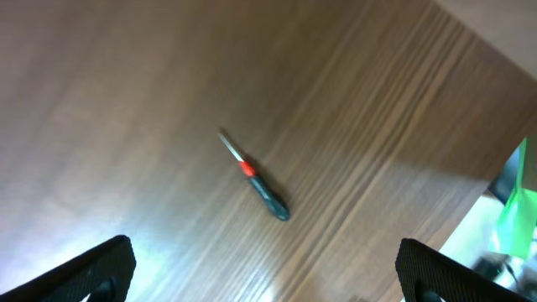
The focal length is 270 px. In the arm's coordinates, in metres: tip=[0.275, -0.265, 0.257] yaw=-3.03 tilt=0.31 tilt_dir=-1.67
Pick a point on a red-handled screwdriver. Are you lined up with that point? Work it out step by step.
Red-handled screwdriver: pixel (278, 210)
Where the gripper would land: (253, 151)
Gap right in the image ≈ 0.033 m
Gap up in the image ≈ -0.074 m
Image right, in the arm's axes = (cos(yaw), sin(yaw)) = (cos(-3.03), sin(-3.03)) = (-0.994, -0.111)
Image up, in the arm's axes = (-sin(yaw), cos(yaw)) = (0.111, -0.994)
Move = gap right * image right + gap up * image up = 0.033 * (-0.994, -0.111) + (-0.074) * (0.111, -0.994) = (-0.041, 0.070) m
New position = tip + move = (0.275, -0.265) + (-0.041, 0.070) = (0.234, -0.195) m
Distance to move = sqrt((-0.041)^2 + 0.070^2) = 0.081 m
Lined up (within 0.02 m)? 0.081 >= 0.02, so no
